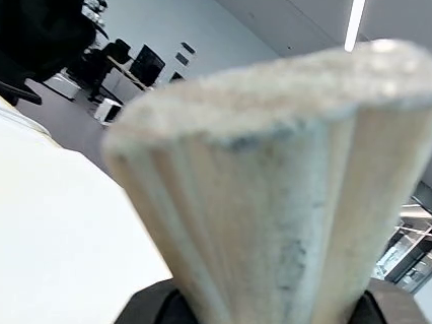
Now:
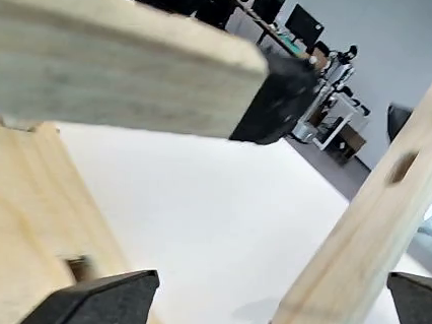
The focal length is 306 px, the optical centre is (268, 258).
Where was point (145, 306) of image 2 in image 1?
on the gripper
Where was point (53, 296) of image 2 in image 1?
on the gripper
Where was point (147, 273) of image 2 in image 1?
on the gripper
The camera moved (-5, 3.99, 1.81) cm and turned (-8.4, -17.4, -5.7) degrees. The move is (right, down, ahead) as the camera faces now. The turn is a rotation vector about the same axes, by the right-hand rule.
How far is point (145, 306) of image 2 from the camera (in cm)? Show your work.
Same point in image 1: it moves with the camera, so can't triangulate
Estimated depth ≈ 9.2 cm
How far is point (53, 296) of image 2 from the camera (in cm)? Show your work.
Same point in image 1: it moves with the camera, so can't triangulate
Estimated depth ≈ 6.7 cm
